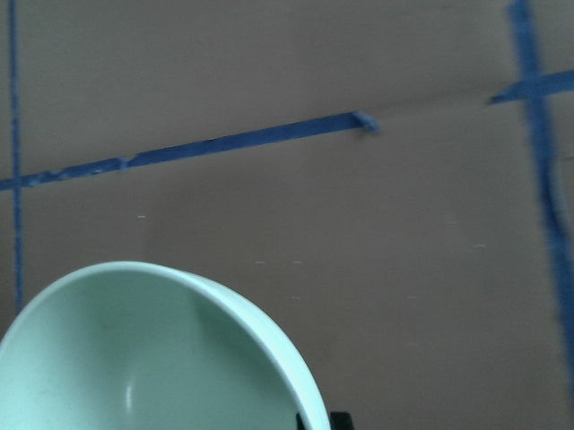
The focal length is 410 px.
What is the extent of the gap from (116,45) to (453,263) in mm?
292

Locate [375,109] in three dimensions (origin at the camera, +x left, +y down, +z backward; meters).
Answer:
(-0.050, -0.060, -0.238)

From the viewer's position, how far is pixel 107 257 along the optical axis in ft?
1.03

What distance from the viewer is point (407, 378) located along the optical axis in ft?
0.73

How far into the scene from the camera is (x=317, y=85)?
0.832 feet

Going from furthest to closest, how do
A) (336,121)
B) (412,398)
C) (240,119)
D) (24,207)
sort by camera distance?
1. (24,207)
2. (240,119)
3. (336,121)
4. (412,398)

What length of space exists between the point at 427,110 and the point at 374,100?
30 mm

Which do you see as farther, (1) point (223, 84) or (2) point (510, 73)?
(1) point (223, 84)

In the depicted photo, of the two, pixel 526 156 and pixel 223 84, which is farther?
pixel 223 84

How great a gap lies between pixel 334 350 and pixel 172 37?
0.24 meters

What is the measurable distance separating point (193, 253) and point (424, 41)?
194mm

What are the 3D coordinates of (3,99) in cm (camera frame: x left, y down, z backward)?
(26.1, -10.4, -37.8)

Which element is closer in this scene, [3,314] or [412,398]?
[412,398]

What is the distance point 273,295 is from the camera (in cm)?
25.7

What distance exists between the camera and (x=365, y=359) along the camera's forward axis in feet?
0.76

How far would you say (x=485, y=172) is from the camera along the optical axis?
21.3 centimetres

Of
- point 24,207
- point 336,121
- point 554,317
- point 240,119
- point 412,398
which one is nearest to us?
point 554,317

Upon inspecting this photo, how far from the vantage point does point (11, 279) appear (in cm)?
35.9

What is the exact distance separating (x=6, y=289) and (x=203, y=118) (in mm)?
240

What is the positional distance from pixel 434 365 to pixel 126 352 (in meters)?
0.15

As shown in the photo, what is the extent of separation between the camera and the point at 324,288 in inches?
9.62

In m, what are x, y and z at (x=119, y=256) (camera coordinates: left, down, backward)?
(0.126, 0.032, -0.310)

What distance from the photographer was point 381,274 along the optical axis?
0.23 metres
